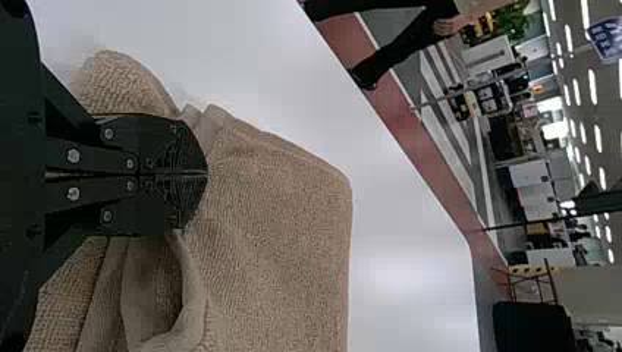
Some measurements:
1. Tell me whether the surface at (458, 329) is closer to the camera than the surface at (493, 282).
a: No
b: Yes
b
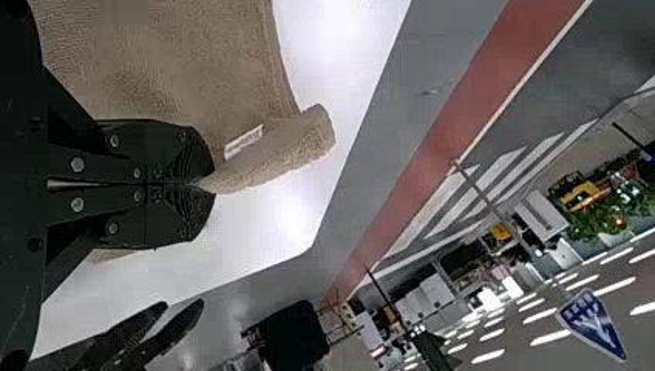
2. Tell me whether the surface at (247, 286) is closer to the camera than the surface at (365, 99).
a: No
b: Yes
a
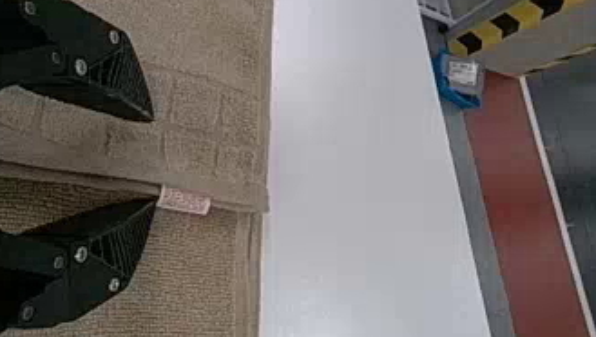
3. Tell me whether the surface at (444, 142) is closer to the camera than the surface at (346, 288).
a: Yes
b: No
b
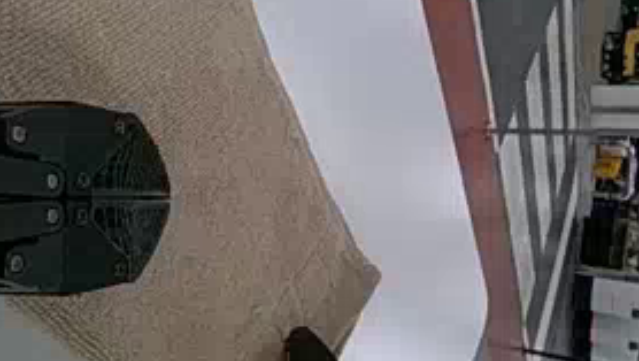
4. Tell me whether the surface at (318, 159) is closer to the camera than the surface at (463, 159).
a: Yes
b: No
a
